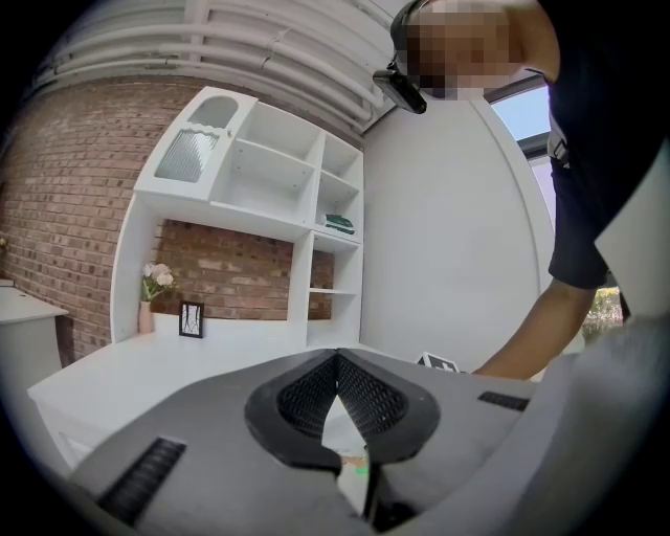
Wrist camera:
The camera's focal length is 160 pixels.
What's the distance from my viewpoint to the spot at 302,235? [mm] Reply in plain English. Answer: I'd estimate 739 mm.
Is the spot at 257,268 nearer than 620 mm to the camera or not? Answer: no
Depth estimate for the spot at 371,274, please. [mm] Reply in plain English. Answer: Roughly 1187 mm.
